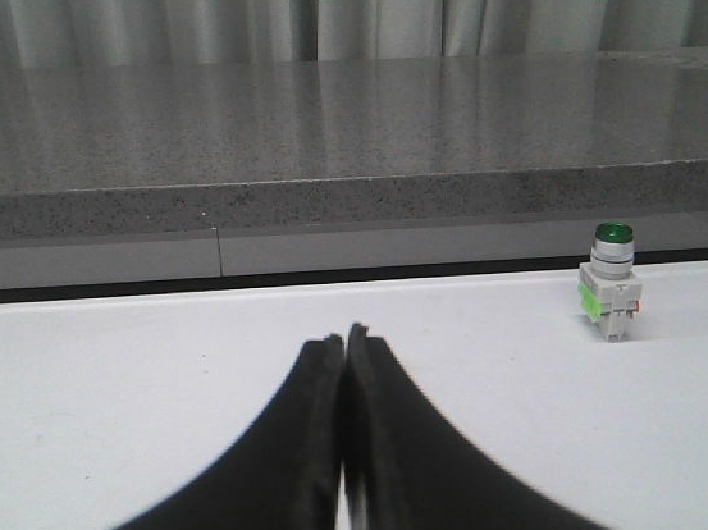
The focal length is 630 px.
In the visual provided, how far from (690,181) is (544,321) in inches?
7.08

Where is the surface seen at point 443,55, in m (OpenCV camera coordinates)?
(0.161, -0.376, 1.115)

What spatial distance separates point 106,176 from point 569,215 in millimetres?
387

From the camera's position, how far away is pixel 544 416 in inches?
15.30

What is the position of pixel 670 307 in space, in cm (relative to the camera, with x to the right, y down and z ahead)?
(24.5, 3.3, 49.8)

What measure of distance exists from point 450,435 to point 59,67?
1.17 metres

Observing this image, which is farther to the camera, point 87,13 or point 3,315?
point 87,13

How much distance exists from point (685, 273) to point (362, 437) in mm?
538

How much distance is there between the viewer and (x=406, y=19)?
1073 mm

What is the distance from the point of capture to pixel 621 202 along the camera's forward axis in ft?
1.73

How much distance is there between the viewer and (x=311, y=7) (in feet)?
3.52

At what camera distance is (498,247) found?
547mm

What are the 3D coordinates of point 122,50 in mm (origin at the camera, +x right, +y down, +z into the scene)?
(-400, -370, 1066)

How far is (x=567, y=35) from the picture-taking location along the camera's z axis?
3.795 feet

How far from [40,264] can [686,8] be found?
1162 mm

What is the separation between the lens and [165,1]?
1067 millimetres

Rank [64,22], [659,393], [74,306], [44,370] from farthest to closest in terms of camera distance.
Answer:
[64,22] > [74,306] > [44,370] > [659,393]

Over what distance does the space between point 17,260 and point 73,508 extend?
0.26m

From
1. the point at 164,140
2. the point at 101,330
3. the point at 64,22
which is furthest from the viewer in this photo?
the point at 64,22

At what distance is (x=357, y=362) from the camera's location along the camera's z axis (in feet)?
0.36

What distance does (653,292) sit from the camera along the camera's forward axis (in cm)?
52.2

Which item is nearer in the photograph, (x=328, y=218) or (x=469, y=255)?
(x=328, y=218)

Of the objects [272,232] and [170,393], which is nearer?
[170,393]
